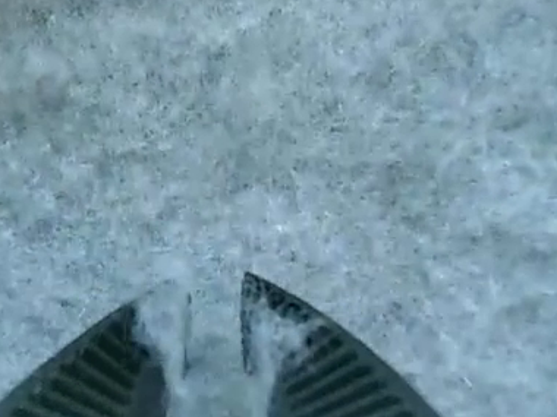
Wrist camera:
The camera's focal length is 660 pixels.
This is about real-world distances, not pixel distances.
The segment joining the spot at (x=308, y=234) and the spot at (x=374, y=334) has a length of 0.02 m.
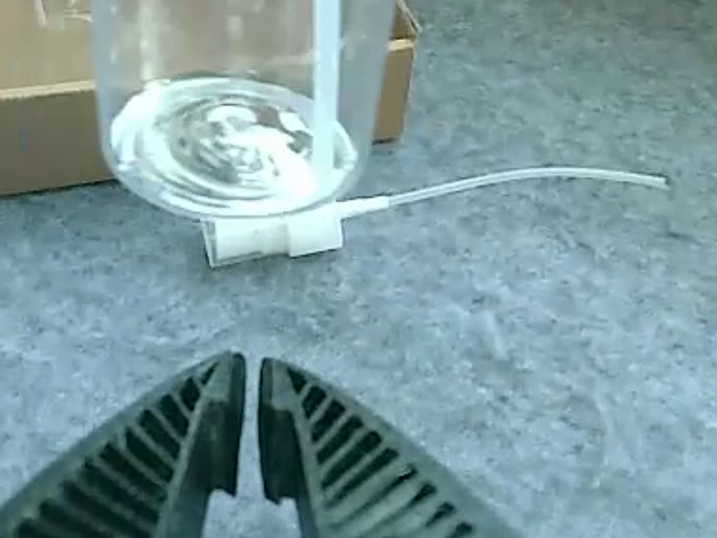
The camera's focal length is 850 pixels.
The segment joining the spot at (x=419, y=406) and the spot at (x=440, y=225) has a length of 0.07 m.
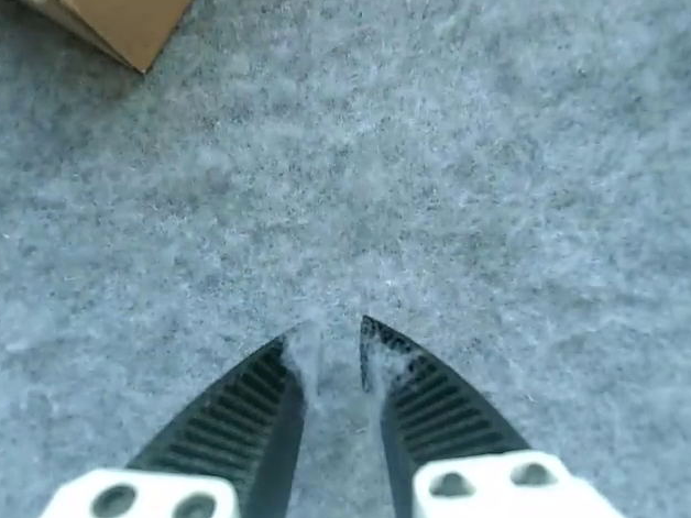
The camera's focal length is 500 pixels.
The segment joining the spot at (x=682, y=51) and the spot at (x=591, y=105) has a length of 0.03 m.
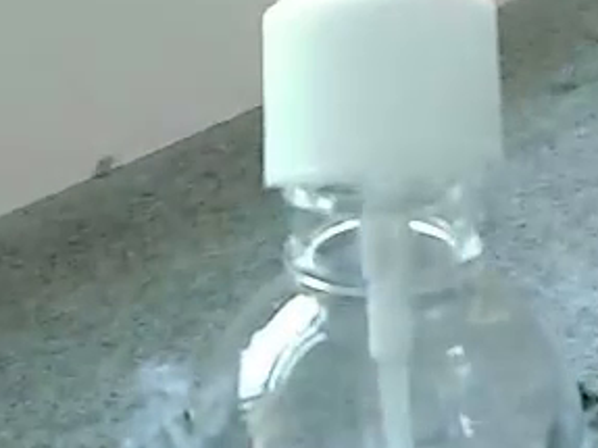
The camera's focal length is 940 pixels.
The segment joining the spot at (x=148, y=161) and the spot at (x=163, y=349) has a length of 0.18 m.
